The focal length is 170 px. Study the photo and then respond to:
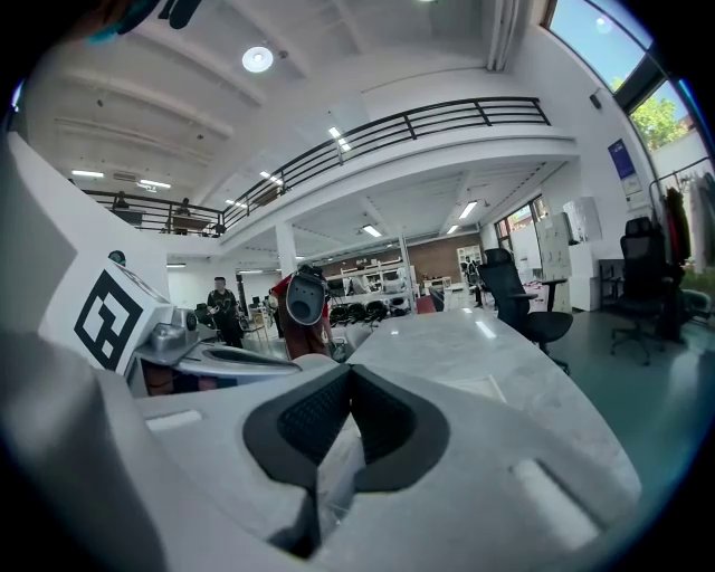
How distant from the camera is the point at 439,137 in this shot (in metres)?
1.73

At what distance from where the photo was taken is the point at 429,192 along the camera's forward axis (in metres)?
3.15

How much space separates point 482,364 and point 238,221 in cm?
508.4

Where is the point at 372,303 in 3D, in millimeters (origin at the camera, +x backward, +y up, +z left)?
(-2737, -324, -272)

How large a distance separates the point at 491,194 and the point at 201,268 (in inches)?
311.70

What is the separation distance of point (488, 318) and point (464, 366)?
1.547ft

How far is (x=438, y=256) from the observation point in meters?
4.91

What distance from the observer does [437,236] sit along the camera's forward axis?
482.2 centimetres

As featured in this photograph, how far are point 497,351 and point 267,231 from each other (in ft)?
12.62

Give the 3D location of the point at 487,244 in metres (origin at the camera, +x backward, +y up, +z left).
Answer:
(-4.299, 1.195, -3.987)

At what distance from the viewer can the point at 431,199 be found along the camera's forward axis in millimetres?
3441

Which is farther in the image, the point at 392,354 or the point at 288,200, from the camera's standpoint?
the point at 288,200

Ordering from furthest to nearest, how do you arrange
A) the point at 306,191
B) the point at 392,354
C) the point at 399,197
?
the point at 399,197 → the point at 306,191 → the point at 392,354

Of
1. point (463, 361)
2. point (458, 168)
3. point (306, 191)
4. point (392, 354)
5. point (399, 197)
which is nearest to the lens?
point (463, 361)

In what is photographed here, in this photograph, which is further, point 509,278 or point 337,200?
point 337,200

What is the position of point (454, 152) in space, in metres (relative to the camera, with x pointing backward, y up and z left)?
(-1.751, 1.769, -1.324)

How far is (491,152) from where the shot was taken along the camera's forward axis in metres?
1.56

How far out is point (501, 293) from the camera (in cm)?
116.9

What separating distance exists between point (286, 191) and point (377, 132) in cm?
205.1

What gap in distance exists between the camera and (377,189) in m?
2.35

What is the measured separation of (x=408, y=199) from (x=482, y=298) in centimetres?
320.4

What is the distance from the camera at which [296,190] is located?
2597 mm
